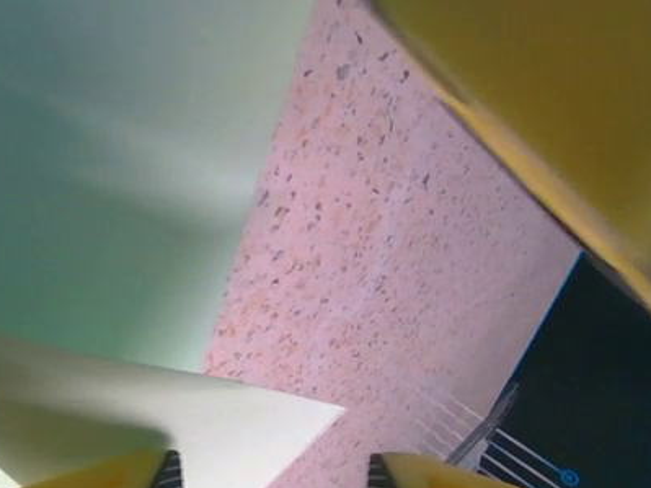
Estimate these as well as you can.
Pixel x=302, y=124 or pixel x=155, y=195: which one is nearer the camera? Pixel x=155, y=195
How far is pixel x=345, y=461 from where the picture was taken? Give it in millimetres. Approximately 289 millimeters
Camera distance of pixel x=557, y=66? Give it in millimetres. Approximately 57 millimeters
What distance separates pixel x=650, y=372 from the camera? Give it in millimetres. Approximately 615 millimeters
